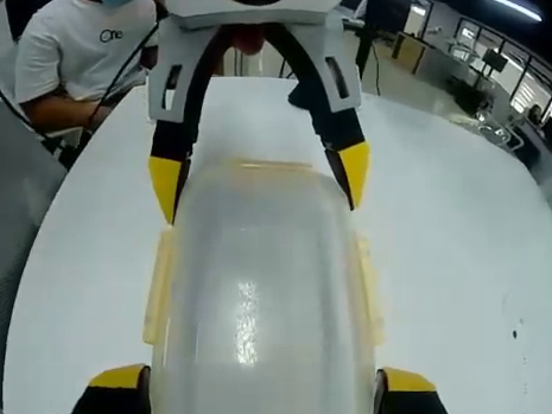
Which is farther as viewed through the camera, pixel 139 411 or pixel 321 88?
pixel 321 88

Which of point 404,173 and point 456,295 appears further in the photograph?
point 404,173

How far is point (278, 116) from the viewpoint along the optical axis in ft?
1.186

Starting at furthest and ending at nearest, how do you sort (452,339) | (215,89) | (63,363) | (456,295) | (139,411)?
(215,89) > (456,295) > (452,339) > (63,363) > (139,411)

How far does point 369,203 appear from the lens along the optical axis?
269 mm

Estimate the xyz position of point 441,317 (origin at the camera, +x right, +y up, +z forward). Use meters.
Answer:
(0.167, -0.100, 0.191)

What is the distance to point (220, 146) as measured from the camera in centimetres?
30.1

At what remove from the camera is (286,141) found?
1.053ft

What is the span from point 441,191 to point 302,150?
0.212 metres

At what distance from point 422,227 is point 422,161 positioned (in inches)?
5.69

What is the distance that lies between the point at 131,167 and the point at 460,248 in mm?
417

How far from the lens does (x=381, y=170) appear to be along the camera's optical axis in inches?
12.32

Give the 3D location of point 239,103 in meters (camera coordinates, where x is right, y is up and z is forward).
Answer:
(-0.056, 0.169, 0.378)

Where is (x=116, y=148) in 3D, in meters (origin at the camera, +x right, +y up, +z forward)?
(-0.214, 0.089, 0.289)

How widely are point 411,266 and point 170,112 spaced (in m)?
0.247

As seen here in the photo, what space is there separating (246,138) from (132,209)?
0.167 m

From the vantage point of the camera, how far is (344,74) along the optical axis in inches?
5.06

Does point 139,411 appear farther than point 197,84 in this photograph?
No

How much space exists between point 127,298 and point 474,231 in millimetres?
423

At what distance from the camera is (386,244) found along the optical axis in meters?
0.236

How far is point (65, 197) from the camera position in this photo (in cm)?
23.0

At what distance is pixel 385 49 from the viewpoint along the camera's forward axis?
3.897 metres

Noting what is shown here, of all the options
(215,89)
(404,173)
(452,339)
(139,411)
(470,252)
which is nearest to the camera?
(139,411)
